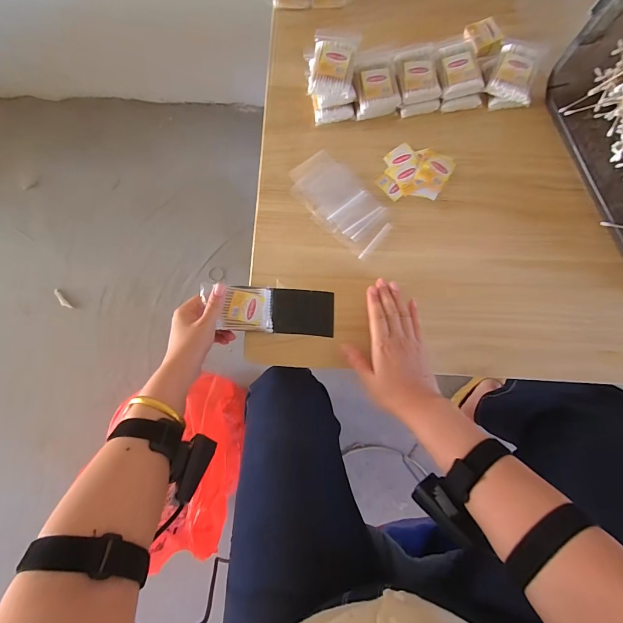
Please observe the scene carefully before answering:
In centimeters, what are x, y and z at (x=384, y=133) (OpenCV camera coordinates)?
(11.1, -27.2, 52.6)

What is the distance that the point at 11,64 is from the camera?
1.134 meters

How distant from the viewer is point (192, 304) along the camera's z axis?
1.525ft

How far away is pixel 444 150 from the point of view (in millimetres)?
538

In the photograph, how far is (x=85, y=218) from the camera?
107.6cm

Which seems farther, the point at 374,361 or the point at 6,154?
the point at 6,154

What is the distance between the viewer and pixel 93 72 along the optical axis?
133.9 cm

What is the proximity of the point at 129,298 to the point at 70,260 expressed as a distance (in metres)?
0.238

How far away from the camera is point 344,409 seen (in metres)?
1.016

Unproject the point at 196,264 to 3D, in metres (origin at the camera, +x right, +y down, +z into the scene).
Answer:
(-0.336, -0.138, 1.005)

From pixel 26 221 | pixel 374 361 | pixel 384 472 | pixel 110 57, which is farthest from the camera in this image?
pixel 110 57

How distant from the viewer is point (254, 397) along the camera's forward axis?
0.515 m

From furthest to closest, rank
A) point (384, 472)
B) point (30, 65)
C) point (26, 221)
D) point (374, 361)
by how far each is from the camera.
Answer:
point (30, 65) > point (26, 221) > point (384, 472) > point (374, 361)

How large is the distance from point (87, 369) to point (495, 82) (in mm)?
1132

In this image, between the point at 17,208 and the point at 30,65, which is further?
the point at 30,65

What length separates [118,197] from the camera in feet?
3.606

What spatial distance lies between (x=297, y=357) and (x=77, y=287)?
2.865 feet

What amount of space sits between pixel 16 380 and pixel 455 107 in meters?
1.273

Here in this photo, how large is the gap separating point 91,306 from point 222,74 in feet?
4.025

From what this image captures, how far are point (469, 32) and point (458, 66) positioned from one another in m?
0.079

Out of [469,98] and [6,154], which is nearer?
[469,98]

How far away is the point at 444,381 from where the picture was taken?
981mm

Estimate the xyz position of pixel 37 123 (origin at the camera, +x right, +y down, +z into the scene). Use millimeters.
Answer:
(-892, -614, 1122)
